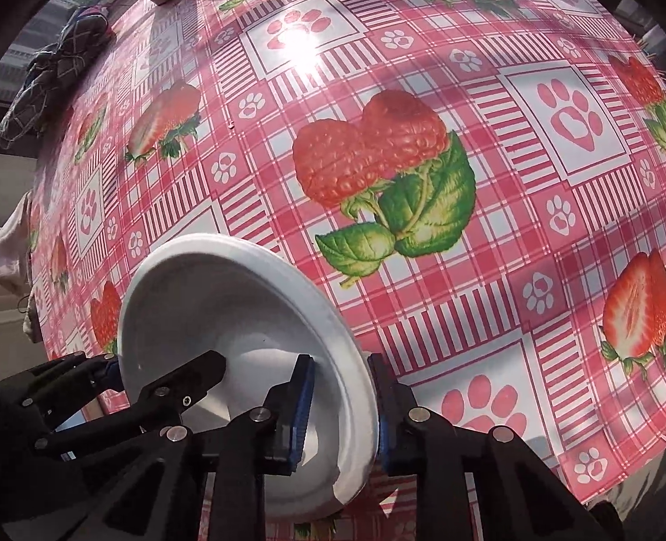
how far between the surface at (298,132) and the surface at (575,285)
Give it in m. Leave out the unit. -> 0.155
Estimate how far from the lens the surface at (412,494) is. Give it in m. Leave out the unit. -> 0.101
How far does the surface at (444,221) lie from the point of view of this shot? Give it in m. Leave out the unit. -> 0.111
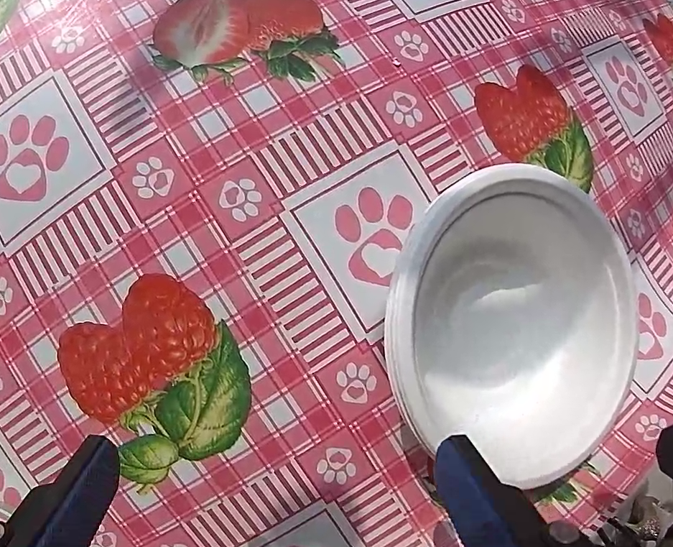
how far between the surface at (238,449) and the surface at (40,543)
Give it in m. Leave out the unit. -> 0.125
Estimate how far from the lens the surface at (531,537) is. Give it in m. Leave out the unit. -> 0.068
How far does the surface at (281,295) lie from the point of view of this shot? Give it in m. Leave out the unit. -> 0.186
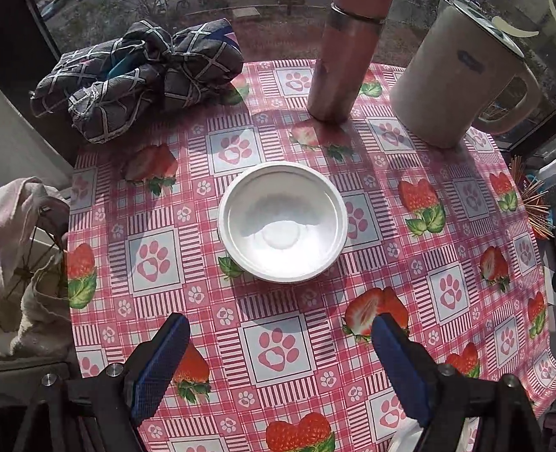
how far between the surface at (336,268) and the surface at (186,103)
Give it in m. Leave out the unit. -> 0.312
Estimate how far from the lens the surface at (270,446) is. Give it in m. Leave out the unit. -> 0.219
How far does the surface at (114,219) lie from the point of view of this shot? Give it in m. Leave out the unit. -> 0.295
